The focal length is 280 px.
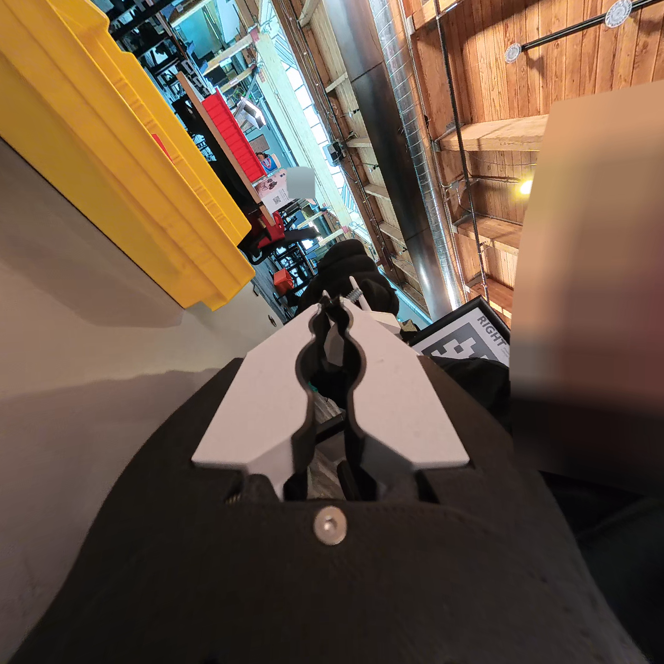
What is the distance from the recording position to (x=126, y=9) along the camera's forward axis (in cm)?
308.3

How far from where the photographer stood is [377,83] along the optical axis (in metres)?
3.474

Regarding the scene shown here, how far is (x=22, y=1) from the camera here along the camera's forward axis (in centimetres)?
18.4

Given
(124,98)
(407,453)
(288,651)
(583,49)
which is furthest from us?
(583,49)

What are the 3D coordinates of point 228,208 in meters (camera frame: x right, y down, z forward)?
(-0.172, -0.206, 0.464)

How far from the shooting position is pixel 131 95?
1.179 ft

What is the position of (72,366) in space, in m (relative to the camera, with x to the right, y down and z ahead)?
(-0.167, 0.022, 0.180)

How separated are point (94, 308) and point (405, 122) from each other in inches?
162.37

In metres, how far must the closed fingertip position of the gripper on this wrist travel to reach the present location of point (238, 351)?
0.307

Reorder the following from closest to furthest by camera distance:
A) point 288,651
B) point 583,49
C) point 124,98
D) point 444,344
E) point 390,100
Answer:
point 288,651 → point 124,98 → point 444,344 → point 583,49 → point 390,100

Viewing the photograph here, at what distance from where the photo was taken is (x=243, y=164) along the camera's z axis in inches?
60.08

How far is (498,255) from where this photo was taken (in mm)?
4333

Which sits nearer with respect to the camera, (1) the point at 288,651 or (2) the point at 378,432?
(1) the point at 288,651

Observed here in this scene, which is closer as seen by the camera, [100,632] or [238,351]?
[100,632]

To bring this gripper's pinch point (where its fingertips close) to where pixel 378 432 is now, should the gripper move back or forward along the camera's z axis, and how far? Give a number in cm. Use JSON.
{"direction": "back", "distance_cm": 8.2}

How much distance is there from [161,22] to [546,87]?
410.9cm

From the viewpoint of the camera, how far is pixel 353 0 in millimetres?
3042

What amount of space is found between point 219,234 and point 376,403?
27.9cm

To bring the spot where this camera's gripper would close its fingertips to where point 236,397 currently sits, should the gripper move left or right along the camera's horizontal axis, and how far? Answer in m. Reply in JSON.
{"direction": "left", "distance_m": 0.028}

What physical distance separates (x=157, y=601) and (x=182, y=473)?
0.023 m

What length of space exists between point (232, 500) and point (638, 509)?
370 mm

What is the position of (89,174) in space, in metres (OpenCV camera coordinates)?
(-0.213, -0.139, 0.245)

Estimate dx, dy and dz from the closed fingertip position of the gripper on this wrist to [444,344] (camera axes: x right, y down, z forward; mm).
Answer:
(308, 50, 610)

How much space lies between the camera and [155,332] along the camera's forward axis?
0.269 meters

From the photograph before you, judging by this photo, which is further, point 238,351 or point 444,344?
point 444,344

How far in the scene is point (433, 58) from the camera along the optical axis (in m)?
3.269

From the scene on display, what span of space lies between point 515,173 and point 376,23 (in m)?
2.178
